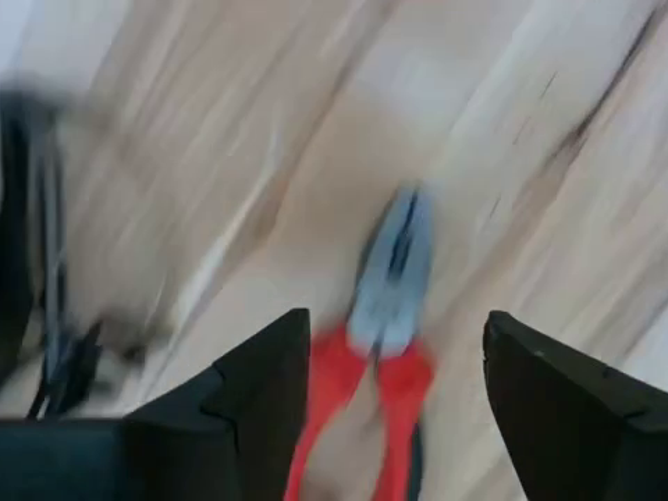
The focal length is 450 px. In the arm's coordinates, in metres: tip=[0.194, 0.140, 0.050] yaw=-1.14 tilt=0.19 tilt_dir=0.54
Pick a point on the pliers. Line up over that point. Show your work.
Pliers: at (373, 338)
Where the gripper would land: (394, 294)
Offset right in the picture ≈ -0.007 m
Offset up in the picture ≈ -0.015 m
Picture right, in the arm's axes = (cos(yaw), sin(yaw)) = (cos(-1.14), sin(-1.14)) = (0.418, -0.909)
Picture up, in the arm's axes = (-sin(yaw), cos(yaw)) = (0.909, 0.418)
Move = offset right × picture right + offset up × picture up = -0.007 × (0.418, -0.909) + (-0.015) × (0.909, 0.418) = (-0.017, 0.000) m
New position = tip + move = (0.194, 0.140) + (-0.017, 0.000) = (0.177, 0.140) m
Distance to move = √((-0.017)² + 0.000²) = 0.017 m
Lined up before the move (within 0.02 m)? 0.017 < 0.02, so yes
